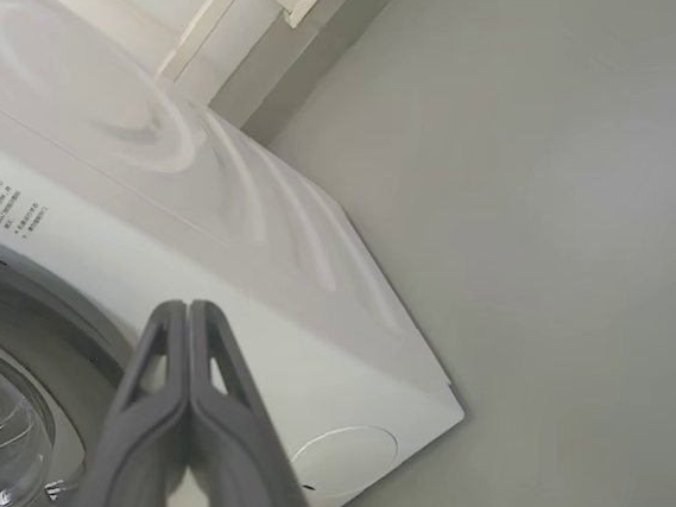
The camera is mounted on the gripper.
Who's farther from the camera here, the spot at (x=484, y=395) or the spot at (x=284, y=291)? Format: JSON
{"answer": "spot at (x=484, y=395)"}
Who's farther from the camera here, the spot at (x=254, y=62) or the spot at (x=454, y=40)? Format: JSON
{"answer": "spot at (x=254, y=62)"}
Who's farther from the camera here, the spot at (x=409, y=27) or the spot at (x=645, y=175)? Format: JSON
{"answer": "spot at (x=409, y=27)"}
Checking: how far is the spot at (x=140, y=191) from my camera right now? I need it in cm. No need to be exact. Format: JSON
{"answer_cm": 44}
